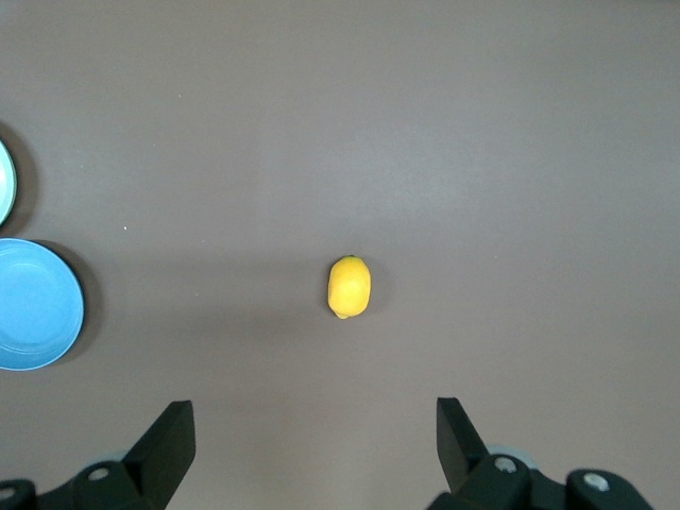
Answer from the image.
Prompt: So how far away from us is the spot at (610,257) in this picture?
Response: Close to 617 mm.

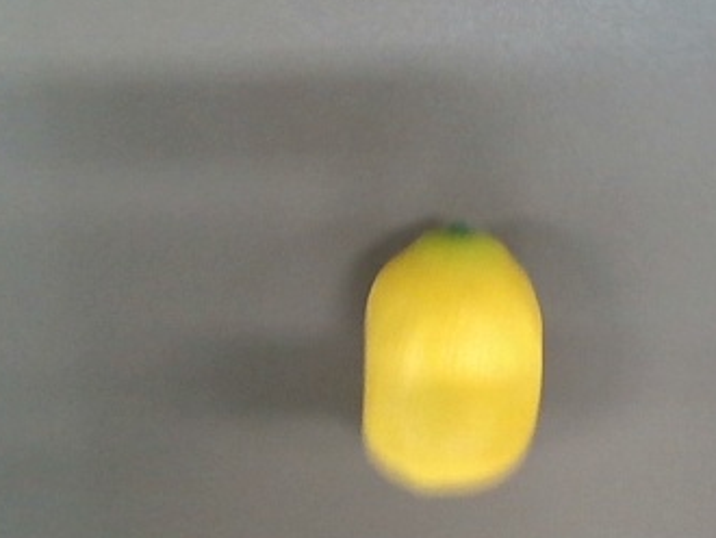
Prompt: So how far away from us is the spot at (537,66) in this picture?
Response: Close to 271 mm.

